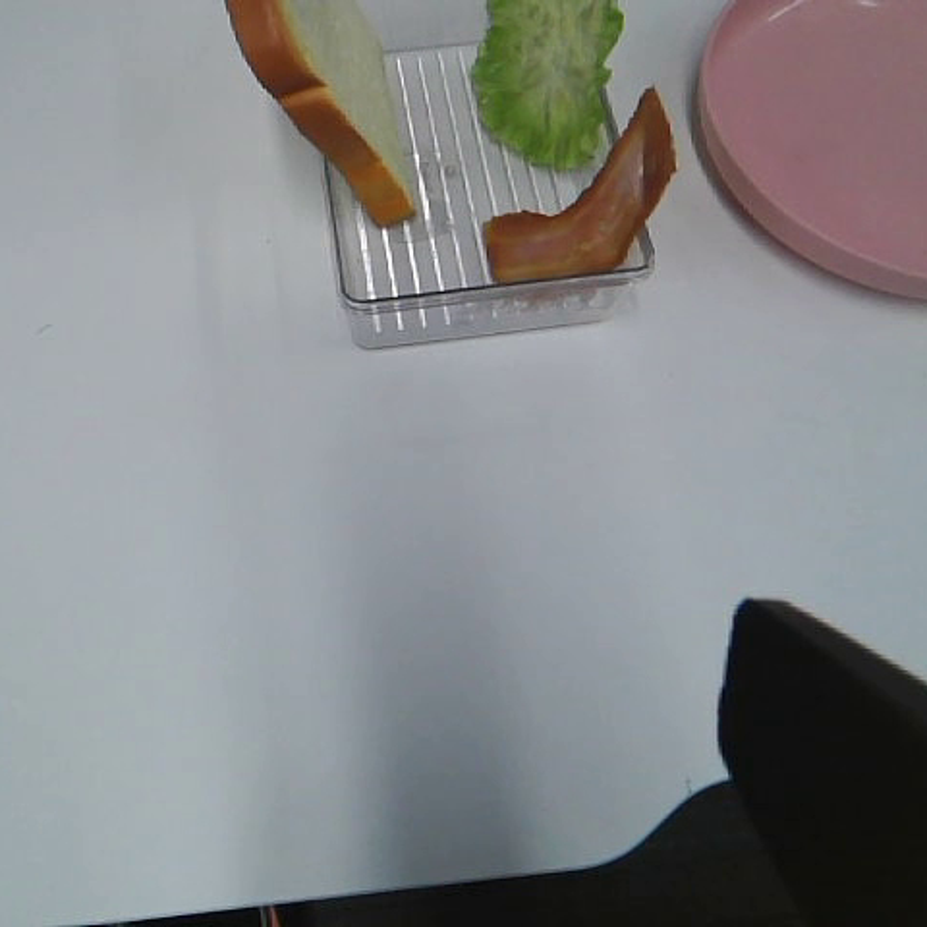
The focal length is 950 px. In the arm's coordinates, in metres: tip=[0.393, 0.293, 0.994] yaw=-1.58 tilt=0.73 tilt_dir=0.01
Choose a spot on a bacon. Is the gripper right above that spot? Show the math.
Bacon: pixel (586, 240)
Where the gripper would land: (342, 753)
Gap right in the image ≈ 0.111 m
Gap up in the image ≈ 0.225 m
Image right, in the arm's axes = (cos(yaw), sin(yaw)) = (cos(-1.58), sin(-1.58)) = (-0.009, -1.000)
Image up, in the arm's axes = (-sin(yaw), cos(yaw)) = (1.000, -0.009)
Move = gap right * image right + gap up * image up = 0.111 * (-0.009, -1.000) + 0.225 * (1.000, -0.009) = (0.224, -0.113) m
Target = tip + move = (0.393, 0.293) + (0.224, -0.113) = (0.617, 0.180) m
Distance to move = sqrt(0.224^2 + (-0.113)^2) = 0.251 m
Lined up (within 0.02 m)? 0.251 >= 0.02, so no
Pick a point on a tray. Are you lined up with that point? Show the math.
Tray: pixel (400, 308)
Where the gripper would land: (342, 753)
Gap right in the image ≈ 0.022 m
Gap up in the image ≈ 0.173 m
Image right, in the arm's axes = (cos(yaw), sin(yaw)) = (cos(-1.58), sin(-1.58)) = (-0.009, -1.000)
Image up, in the arm's axes = (-sin(yaw), cos(yaw)) = (1.000, -0.009)
Move = gap right * image right + gap up * image up = 0.022 * (-0.009, -1.000) + 0.173 * (1.000, -0.009) = (0.173, -0.024) m
Target = tip + move = (0.393, 0.293) + (0.173, -0.024) = (0.566, 0.269) m
Distance to move = sqrt(0.173^2 + (-0.024)^2) = 0.175 m
Lined up (within 0.02 m)? 0.175 >= 0.02, so no
